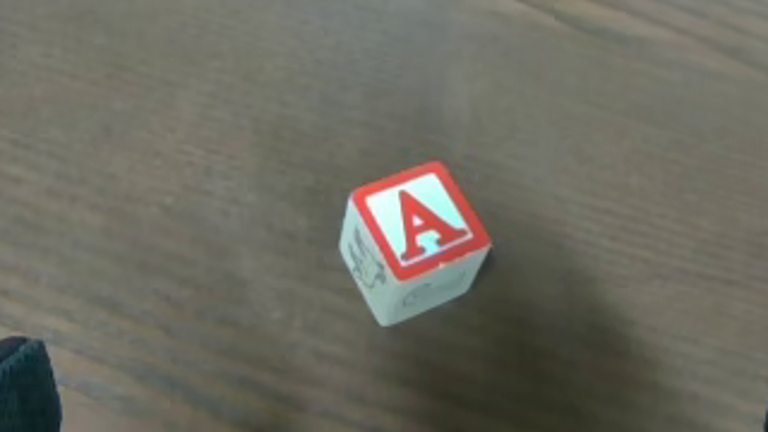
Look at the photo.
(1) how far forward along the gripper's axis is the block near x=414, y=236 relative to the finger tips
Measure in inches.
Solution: ~3.9 in
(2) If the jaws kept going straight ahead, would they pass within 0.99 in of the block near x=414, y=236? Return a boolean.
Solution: false
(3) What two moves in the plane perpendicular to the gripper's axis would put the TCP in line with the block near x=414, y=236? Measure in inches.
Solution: right by 0.1 in, then down by 1.9 in
